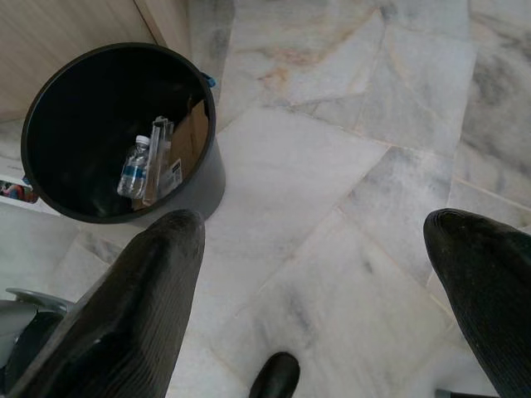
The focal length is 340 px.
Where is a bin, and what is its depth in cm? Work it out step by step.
Location: (50, 99)
Edge pixels: (20, 139), (215, 127)
Size in pixels = sqrt((215 - 20)**2 + (139 - 127)**2) = 195 px
True size ~ 28.8 cm
Distance from the camera = focal length * true size / size in pixels = 340 * 28.8 / 195 = 50.2 cm
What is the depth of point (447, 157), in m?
0.722
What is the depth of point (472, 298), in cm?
7.8
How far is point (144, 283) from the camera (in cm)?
6.2
